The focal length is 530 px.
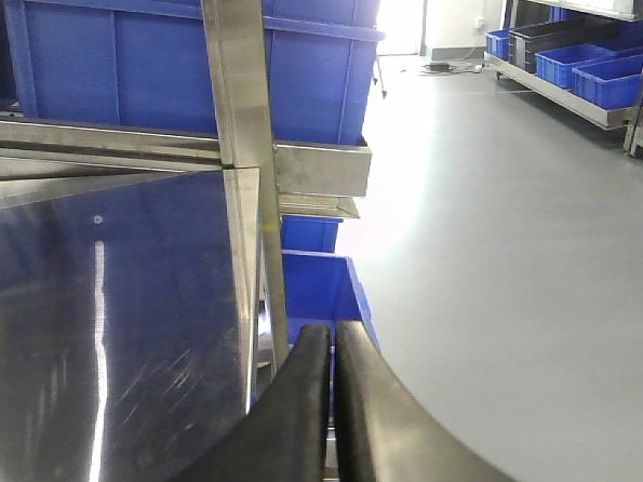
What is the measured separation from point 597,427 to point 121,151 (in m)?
1.205

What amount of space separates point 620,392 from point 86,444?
1414mm

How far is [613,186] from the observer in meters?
2.474

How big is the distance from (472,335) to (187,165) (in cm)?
115.6

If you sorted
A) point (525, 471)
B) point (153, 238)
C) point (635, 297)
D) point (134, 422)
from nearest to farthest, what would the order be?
1. point (134, 422)
2. point (153, 238)
3. point (525, 471)
4. point (635, 297)

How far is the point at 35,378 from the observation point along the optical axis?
13.10 inches

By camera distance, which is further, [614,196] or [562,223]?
[614,196]

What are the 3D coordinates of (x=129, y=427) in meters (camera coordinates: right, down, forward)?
(-0.105, 0.102, 0.299)

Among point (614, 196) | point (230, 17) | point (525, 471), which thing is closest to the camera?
point (230, 17)

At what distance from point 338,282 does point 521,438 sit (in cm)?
54.9

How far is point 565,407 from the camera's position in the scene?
1325mm

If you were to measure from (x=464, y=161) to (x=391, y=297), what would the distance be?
51.71 inches

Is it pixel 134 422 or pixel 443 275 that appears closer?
pixel 134 422

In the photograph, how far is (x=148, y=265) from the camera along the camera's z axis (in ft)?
1.491

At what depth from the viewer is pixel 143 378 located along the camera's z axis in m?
0.332

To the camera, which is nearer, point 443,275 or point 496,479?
point 496,479

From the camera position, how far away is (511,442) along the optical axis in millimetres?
1237

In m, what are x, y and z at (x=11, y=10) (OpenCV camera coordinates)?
(-0.370, -0.276, 0.643)

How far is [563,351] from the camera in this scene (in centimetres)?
150.5

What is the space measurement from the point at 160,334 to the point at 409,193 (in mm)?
2182

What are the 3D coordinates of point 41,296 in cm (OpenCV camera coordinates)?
(-21.1, 4.2, 41.3)

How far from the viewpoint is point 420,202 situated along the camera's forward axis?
7.837 feet

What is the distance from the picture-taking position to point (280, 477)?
0.064 m
